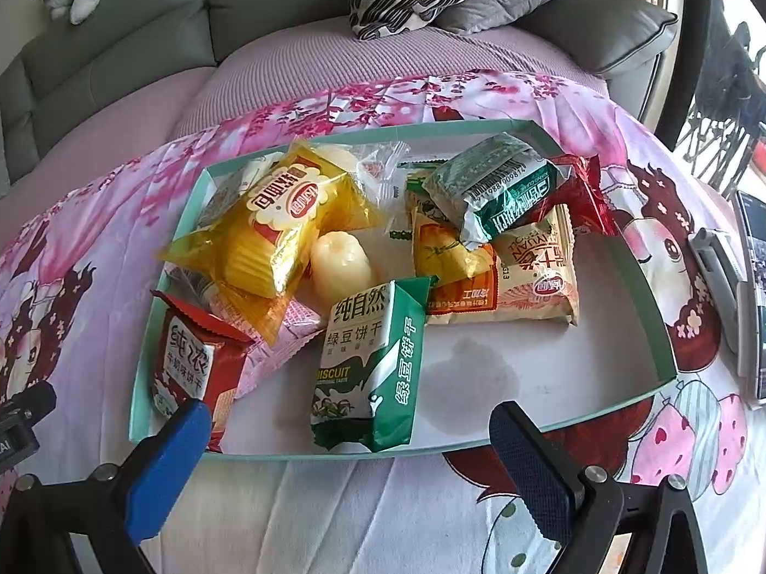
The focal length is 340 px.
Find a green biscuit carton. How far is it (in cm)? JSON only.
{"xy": [369, 365], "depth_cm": 13.2}
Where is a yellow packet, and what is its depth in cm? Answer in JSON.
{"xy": [270, 224], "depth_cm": 13.6}
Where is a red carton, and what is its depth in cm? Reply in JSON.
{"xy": [189, 365], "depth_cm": 13.8}
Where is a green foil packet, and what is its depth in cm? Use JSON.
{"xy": [497, 185], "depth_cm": 14.0}
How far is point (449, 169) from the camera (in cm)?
16.9
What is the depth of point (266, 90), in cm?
40.7
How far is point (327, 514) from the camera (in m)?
0.137
